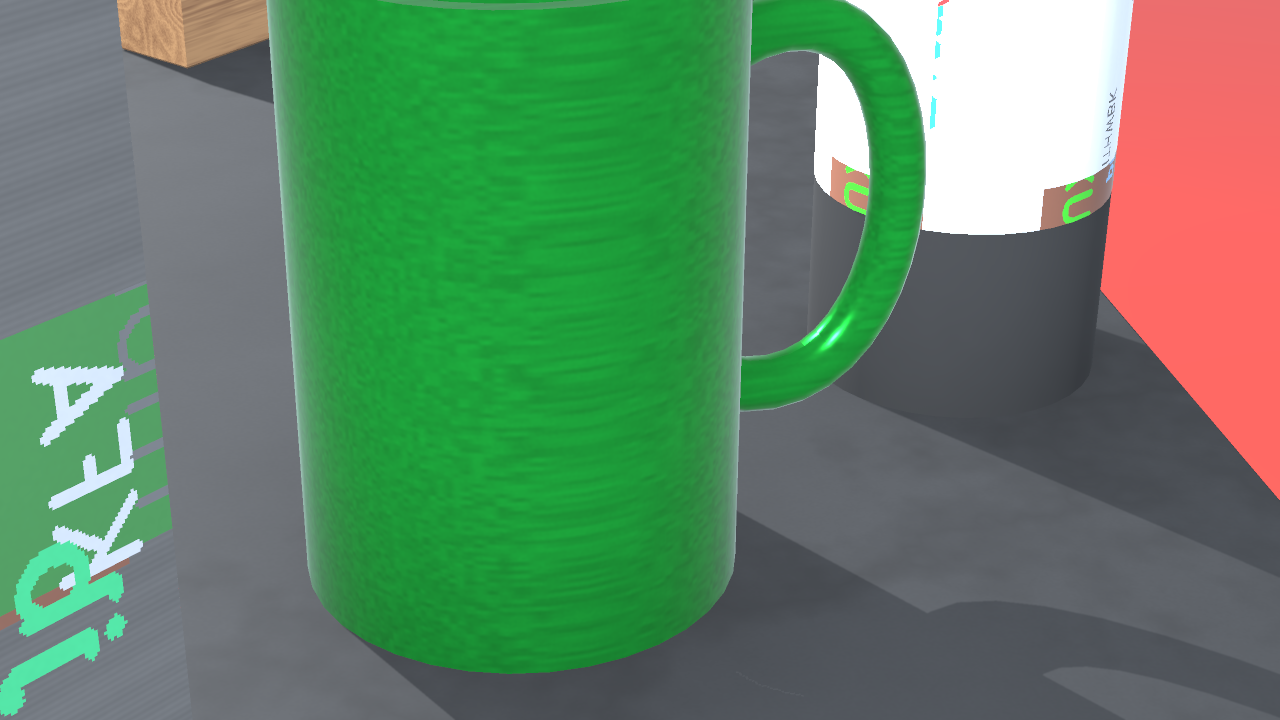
What is the depth value of the mug @ 546,305? Tell me briefly.
Roughly 33.2 centimetres from the viewpoint.
depth from camera for point 44,679
Tell me briefly.
Somewhere near 18.5 centimetres.
Camera-to-point 814,304 range? Tell me briefly.
Around 45.6 centimetres.
Point 259,14 — depth? Tell me briefly.
Its depth is about 63.6 centimetres.
